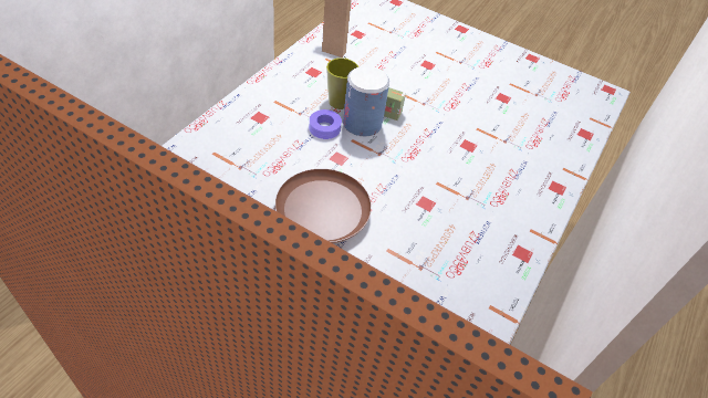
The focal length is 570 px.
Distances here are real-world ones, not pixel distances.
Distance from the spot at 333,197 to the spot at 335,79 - 23.3 centimetres
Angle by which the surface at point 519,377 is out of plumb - 90 deg
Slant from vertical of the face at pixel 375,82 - 90 deg
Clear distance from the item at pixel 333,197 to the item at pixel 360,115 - 11.0 centimetres
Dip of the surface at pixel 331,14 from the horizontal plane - 90 deg
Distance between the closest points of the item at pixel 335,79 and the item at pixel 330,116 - 2.8 centimetres
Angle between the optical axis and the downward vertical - 41 deg
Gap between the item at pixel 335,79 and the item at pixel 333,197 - 17.4 centimetres
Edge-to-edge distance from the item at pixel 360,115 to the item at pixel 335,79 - 0.7 centimetres
